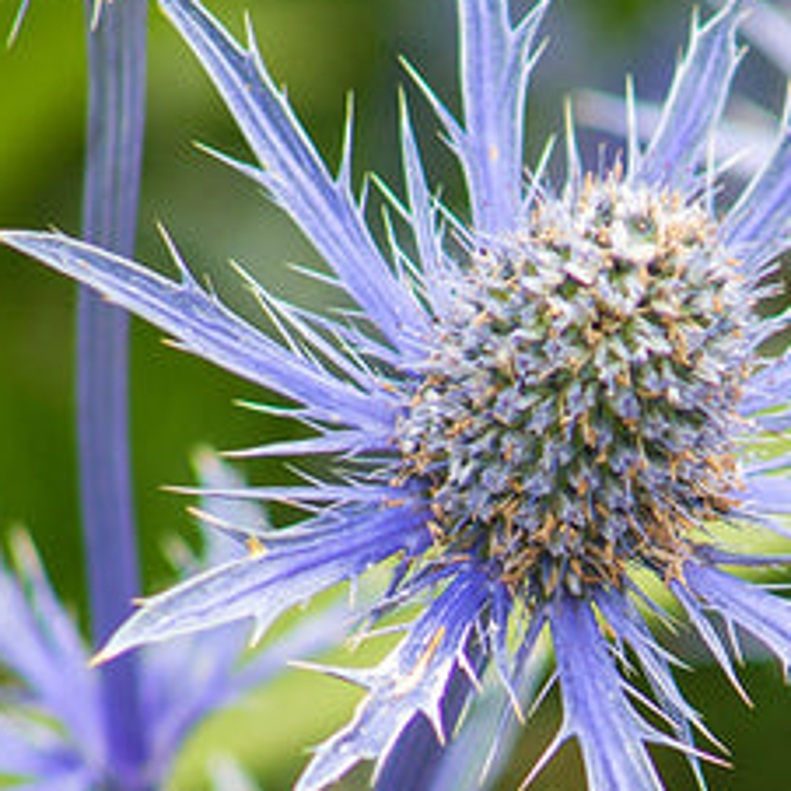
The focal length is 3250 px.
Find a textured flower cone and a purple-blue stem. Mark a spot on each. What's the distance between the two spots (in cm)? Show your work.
Textured flower cone: at (586, 393), depth ≈ 15.9 cm
Purple-blue stem: at (117, 509), depth ≈ 16.9 cm
Difference across the image ≈ 2.5 cm
Depth difference = 16.9 - 15.9 = 1.0 cm
Straight-line distance = √(difference across the image² + depth difference²) = √(2.5² + 1.0²) = 2.7 cm
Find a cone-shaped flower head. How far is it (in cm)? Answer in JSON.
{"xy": [568, 407], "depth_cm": 15.9}
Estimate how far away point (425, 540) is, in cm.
16.0
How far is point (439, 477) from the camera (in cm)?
16.1
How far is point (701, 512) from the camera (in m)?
0.16
